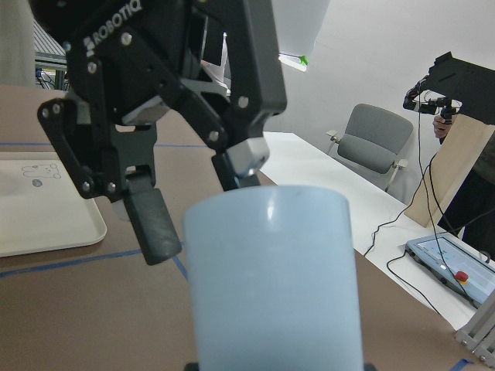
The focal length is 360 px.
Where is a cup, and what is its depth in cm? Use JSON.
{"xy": [271, 251], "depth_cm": 11.7}
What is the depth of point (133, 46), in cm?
17.5
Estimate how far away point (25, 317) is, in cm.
43.1
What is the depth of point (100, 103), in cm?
19.3
